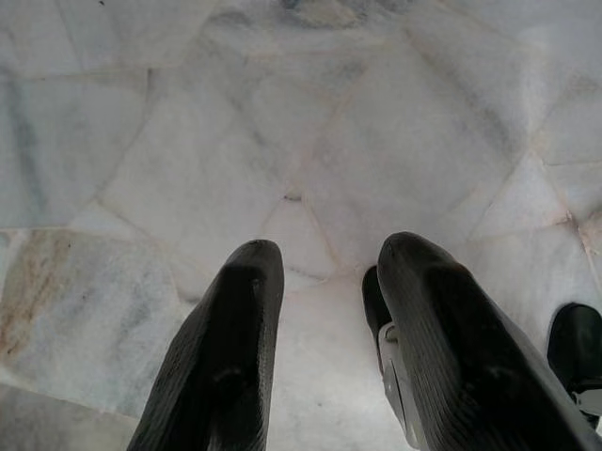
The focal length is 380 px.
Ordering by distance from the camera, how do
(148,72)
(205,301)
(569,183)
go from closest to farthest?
(205,301)
(569,183)
(148,72)

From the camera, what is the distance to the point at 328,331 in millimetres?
664

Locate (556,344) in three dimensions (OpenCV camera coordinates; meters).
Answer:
(0.404, 0.193, 0.610)

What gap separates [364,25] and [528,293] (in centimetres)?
55.5

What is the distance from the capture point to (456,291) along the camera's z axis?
0.07 meters

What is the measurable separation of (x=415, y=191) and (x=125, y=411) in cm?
66.5

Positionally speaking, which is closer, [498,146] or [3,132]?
[498,146]

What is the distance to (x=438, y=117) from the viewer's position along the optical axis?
2.204 feet

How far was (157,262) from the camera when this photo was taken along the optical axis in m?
0.71

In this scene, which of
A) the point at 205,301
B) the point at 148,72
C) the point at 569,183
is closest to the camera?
the point at 205,301

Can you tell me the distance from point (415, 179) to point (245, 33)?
0.43 metres

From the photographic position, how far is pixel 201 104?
0.74 meters

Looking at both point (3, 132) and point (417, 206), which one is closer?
point (417, 206)

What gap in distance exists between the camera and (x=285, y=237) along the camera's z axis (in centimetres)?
69.0

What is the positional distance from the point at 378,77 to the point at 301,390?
0.57 m

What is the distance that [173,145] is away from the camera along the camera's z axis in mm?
736

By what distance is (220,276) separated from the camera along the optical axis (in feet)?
0.28

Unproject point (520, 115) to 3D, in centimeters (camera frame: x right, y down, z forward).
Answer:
(37.2, -18.9, 65.5)

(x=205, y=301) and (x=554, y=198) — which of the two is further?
(x=554, y=198)

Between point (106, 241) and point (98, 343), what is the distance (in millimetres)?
193

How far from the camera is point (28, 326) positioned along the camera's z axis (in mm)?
748

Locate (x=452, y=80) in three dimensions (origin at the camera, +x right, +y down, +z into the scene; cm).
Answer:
(26.3, -25.6, 67.5)

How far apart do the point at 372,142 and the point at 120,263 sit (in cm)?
52.3
